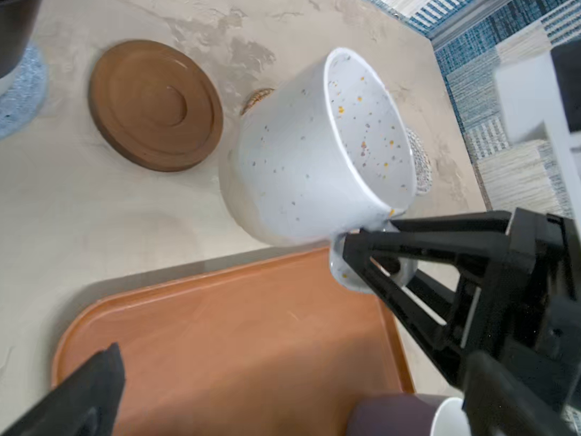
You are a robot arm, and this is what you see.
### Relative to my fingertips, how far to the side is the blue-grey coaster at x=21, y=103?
It comes to 17.5 centimeters left.

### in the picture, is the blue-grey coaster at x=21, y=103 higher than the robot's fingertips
Yes.

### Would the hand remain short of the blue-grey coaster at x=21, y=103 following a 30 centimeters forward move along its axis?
No

